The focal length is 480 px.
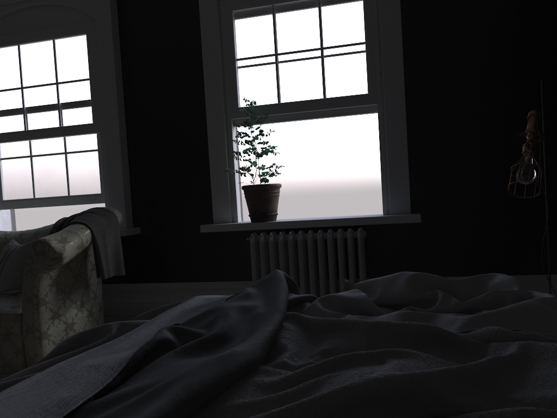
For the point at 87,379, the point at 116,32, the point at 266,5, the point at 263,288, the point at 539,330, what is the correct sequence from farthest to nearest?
the point at 116,32 → the point at 266,5 → the point at 263,288 → the point at 539,330 → the point at 87,379

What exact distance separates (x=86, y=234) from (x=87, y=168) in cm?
174

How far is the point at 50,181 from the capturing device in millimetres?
5161

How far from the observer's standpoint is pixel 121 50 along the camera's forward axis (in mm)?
4925

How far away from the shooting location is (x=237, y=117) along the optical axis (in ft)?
15.0

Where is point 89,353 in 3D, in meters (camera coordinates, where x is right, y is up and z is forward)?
(-0.52, -0.37, 1.33)

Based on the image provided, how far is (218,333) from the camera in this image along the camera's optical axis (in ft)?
4.53

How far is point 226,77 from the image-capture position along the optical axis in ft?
15.0

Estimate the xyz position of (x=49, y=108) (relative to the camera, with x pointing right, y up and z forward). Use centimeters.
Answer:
(-240, 116, 506)

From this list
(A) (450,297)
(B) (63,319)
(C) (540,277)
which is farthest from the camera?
(C) (540,277)

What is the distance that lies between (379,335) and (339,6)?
375 centimetres

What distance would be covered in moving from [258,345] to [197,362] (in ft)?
0.53

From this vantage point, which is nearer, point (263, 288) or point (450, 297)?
point (450, 297)

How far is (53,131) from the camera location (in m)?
5.03

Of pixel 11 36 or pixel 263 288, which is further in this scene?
pixel 11 36

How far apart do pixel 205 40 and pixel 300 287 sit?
248cm

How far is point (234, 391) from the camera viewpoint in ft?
3.49

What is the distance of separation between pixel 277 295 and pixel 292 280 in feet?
1.33

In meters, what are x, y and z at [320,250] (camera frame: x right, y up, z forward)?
(0.36, -0.27, 4.17)

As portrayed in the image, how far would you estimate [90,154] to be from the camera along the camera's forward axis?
504 cm

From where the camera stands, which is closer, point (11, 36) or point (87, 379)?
point (87, 379)

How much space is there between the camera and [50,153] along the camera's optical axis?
5.14 metres

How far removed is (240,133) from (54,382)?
3.43m
